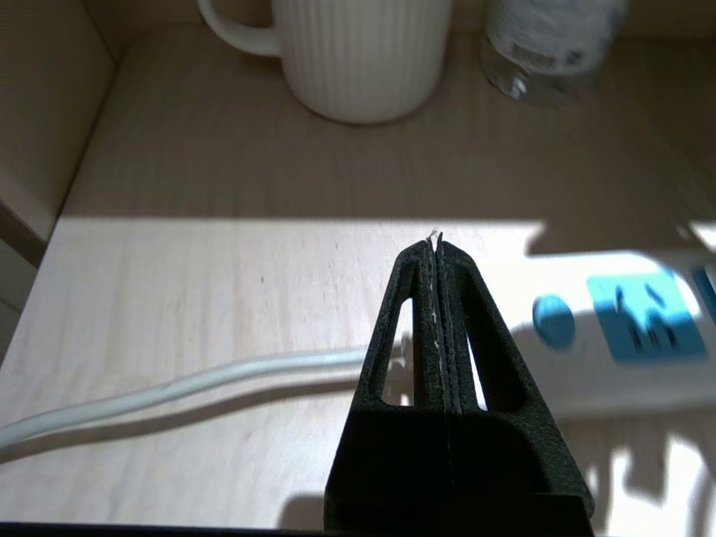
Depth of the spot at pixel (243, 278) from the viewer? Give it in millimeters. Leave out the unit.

233

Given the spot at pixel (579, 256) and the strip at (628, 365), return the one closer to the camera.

strip at (628, 365)

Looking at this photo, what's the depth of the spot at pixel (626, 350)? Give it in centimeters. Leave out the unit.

18.4

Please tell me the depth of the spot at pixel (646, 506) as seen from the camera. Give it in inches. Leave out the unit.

7.0

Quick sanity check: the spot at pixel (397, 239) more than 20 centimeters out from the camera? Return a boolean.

true

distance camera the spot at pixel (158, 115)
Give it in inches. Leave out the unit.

11.2

